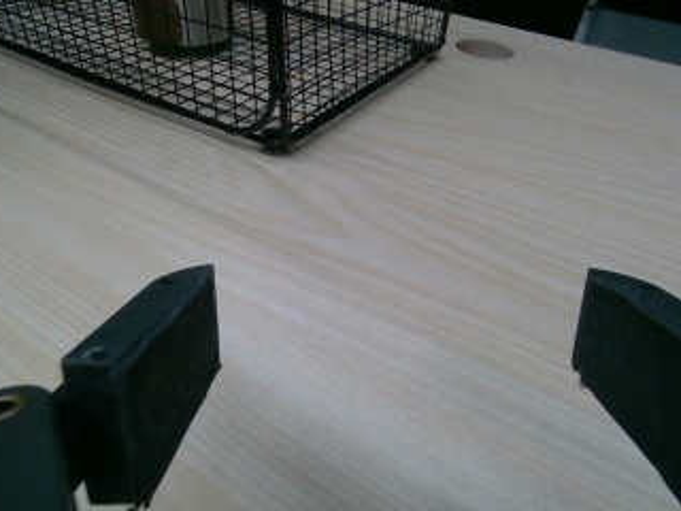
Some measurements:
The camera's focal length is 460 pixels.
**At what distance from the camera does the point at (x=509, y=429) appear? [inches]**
Roughly 5.2in.

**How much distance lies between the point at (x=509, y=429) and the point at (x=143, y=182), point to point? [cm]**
My estimate is 18.5cm.

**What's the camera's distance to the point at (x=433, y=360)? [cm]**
It's 15.0cm away.

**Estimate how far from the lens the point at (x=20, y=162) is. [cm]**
The depth is 22.5cm.

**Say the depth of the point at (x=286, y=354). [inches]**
Estimated at 5.9in.

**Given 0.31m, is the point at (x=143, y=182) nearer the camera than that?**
Yes

